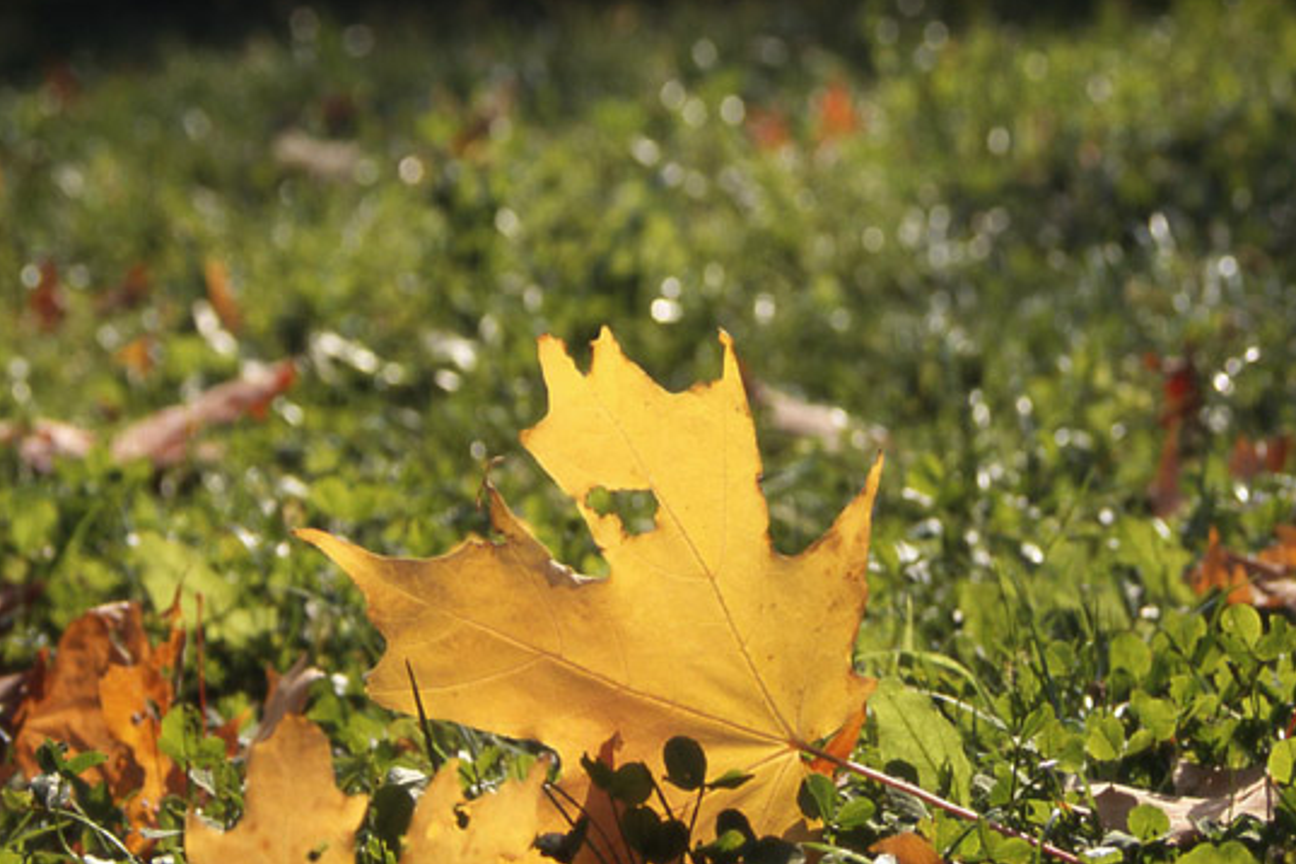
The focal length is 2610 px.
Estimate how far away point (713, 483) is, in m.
0.511
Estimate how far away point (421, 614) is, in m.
0.516
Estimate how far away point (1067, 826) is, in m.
0.563
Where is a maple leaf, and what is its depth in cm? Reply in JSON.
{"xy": [652, 597], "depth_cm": 52.0}
